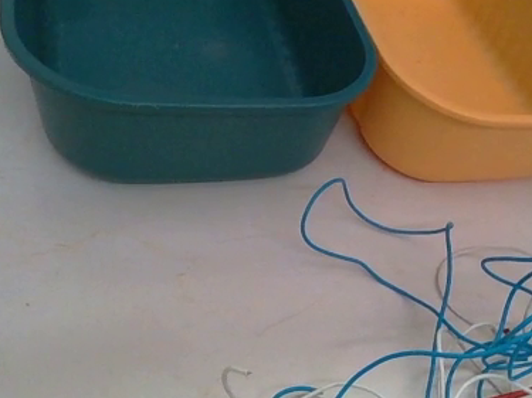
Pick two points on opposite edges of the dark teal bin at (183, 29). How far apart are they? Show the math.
Real span ≈ 16.2 cm
Edges: (3, 35), (368, 35)
Span in the image = 368 - 3 = 365 px
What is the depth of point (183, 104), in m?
0.219
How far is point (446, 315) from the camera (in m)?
0.275
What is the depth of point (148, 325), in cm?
22.9
